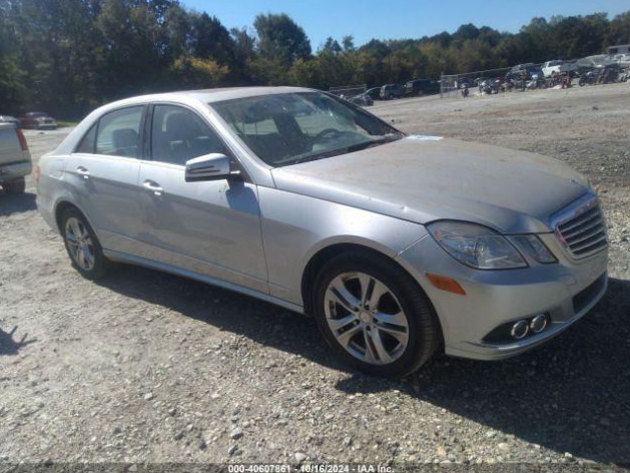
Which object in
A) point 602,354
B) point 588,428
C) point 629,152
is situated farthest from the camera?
point 629,152

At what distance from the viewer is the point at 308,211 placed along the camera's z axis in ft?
10.5

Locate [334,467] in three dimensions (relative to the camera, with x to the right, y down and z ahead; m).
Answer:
(0.09, 1.08, 2.55)

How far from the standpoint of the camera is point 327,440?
2.73 m

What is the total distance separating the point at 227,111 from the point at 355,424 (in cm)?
237

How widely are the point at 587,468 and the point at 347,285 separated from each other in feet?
4.80

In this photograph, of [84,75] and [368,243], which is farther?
[84,75]

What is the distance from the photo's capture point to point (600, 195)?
6.14m

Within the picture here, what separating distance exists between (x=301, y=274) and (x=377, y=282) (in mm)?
538

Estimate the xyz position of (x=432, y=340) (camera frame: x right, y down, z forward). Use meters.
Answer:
(0.62, 0.55, 2.87)

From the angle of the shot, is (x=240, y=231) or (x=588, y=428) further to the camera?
(x=240, y=231)

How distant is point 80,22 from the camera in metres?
57.5

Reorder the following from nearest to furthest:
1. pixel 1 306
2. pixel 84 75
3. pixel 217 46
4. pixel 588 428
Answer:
pixel 588 428 → pixel 1 306 → pixel 84 75 → pixel 217 46

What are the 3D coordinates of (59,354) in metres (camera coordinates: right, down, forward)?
(-1.84, 0.85, 3.91)

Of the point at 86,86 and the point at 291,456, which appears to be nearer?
the point at 291,456

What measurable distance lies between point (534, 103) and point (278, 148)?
21322 mm

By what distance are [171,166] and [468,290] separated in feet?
8.04

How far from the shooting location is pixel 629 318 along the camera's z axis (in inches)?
138

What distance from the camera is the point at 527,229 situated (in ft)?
9.10

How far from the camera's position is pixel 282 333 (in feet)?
12.6

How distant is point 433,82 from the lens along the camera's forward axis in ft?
192

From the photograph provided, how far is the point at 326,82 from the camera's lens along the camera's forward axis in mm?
61500

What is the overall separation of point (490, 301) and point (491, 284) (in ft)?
0.28
